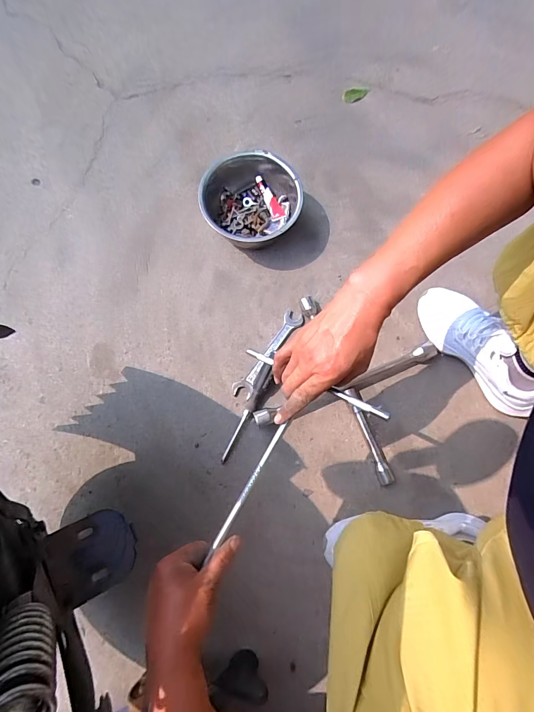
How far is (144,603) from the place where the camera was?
0.569 meters

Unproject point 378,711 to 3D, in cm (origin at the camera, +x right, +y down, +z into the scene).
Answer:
(6.5, 20.5, 19.9)

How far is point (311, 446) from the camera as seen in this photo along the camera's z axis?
23.20 inches

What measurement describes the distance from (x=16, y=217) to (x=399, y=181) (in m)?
0.754

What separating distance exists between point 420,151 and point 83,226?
0.692 meters

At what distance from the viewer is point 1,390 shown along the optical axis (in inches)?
23.42

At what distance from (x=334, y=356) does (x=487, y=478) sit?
422 mm

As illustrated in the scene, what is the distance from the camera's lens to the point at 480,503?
0.563 meters

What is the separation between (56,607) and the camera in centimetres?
32.8

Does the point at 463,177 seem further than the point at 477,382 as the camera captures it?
No

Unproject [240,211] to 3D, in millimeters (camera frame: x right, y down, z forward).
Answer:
(-50, -269, 642)

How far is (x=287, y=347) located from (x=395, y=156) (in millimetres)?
558

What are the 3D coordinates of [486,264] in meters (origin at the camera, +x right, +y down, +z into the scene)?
(0.404, -0.168, 0.634)

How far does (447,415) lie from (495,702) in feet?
1.548

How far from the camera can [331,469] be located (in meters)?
0.585

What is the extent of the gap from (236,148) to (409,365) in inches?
22.01

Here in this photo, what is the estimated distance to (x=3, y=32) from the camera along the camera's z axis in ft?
2.347

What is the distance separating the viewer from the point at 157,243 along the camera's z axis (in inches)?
26.16

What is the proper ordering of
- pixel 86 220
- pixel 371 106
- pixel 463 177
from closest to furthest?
pixel 463 177 → pixel 86 220 → pixel 371 106

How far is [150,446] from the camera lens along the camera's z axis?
0.583m

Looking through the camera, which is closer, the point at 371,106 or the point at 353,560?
the point at 353,560

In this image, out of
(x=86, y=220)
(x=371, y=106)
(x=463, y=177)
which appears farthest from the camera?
(x=371, y=106)

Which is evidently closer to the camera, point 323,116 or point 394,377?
point 394,377
